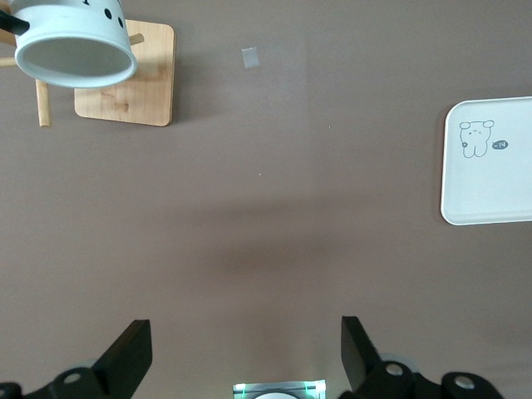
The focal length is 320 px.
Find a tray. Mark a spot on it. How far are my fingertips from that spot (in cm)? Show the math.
Where the fingertips would meet: pixel (248, 324), depth ≈ 16.4 cm
Tray: pixel (486, 182), depth ≈ 57.6 cm
Ahead = object depth - fingertip depth = 57.6 - 16.4 = 41.2 cm
Right of the fingertips ≈ 40.4 cm
Down from the fingertips ≈ -10.0 cm
Distance = √(ahead² + right² + down²) = √(41.2² + 40.4² + (-10.0)²) = 58.6 cm
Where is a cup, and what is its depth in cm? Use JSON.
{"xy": [67, 36], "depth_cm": 25.4}
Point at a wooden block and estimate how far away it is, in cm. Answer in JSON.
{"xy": [139, 100], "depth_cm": 54.0}
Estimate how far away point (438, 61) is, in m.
0.53
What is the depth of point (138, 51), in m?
0.52
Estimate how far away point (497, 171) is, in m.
0.57
